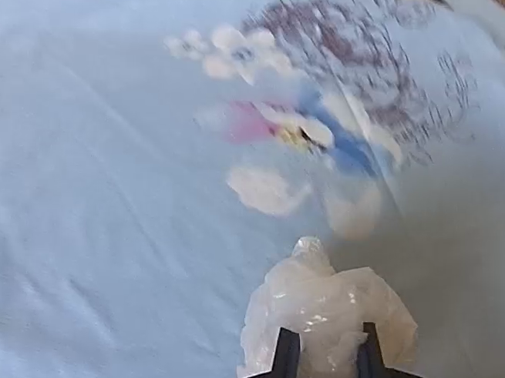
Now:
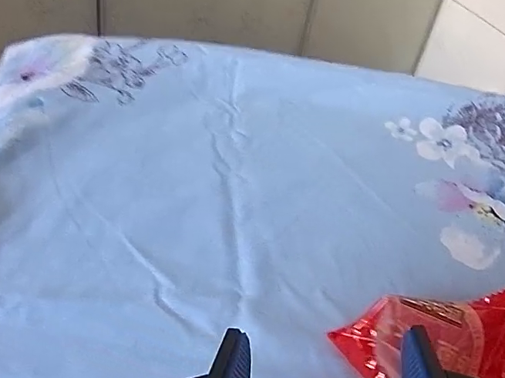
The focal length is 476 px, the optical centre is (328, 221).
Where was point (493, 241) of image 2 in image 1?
[302, 174]
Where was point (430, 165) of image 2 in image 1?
[221, 85]
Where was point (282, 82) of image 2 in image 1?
[43, 14]
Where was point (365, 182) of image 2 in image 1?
[130, 122]
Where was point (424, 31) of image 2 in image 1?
out of view
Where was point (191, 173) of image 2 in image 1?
out of view
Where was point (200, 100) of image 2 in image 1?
out of view
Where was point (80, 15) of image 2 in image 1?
out of view
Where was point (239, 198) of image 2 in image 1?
out of view
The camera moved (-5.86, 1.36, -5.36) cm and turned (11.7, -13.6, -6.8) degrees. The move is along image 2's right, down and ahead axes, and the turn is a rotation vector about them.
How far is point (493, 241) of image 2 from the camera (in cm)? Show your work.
Same point in image 1: (302, 174)
Lens distortion: too large to triangulate
Depth by eye ≈ 27.3 cm
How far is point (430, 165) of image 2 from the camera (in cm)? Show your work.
Same point in image 1: (221, 85)
Lens distortion: too large to triangulate
Depth by eye ≈ 30.5 cm
